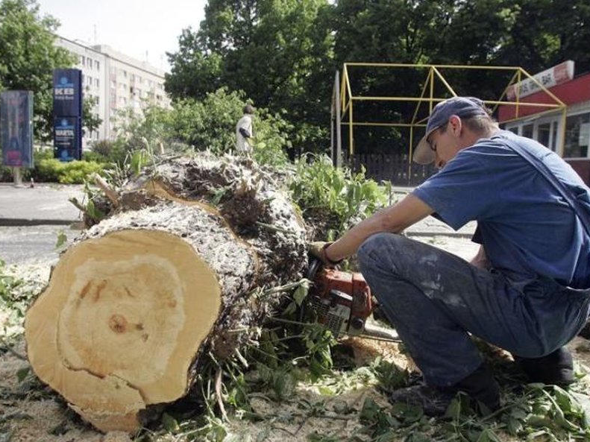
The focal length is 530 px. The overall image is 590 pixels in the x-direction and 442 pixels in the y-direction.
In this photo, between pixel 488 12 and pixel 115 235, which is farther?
pixel 488 12

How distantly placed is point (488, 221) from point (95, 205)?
1850 mm

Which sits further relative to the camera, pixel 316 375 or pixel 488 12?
pixel 488 12

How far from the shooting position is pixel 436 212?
6.48 feet

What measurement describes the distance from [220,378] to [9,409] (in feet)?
2.83

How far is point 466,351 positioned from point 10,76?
30895 mm

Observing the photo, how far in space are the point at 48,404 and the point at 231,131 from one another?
425 inches

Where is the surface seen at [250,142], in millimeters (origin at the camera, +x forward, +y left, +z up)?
(3717, 307, 549)

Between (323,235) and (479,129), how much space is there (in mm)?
1253

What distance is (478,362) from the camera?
2.09m

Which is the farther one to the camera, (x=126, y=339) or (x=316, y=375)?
(x=316, y=375)

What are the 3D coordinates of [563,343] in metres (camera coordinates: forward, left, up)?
(2.04, -1.06, -0.48)

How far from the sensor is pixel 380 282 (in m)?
2.14

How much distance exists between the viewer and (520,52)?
1019 inches

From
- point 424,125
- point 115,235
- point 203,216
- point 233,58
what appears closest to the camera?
point 115,235

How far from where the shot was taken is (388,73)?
27058 mm

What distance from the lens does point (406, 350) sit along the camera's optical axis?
261 centimetres

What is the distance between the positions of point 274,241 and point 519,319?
108cm

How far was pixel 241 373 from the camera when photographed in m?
2.24

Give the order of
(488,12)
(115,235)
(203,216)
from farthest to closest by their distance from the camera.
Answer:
(488,12) > (203,216) > (115,235)

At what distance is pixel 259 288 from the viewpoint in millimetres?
2262

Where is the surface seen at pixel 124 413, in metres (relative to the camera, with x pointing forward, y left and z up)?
(1.91, 0.61, -0.69)

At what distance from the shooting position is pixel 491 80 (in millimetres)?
26479
